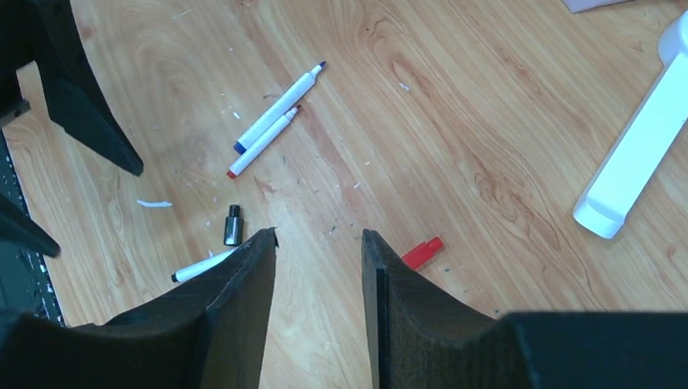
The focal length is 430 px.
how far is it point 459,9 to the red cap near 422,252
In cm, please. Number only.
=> 22.5
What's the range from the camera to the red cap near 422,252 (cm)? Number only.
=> 32.5
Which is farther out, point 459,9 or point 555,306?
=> point 459,9
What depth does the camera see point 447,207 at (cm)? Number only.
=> 34.4
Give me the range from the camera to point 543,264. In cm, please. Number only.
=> 32.5
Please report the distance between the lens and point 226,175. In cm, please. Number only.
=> 37.2
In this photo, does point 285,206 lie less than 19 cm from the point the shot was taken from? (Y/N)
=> N
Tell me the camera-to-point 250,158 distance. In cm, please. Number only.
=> 36.6
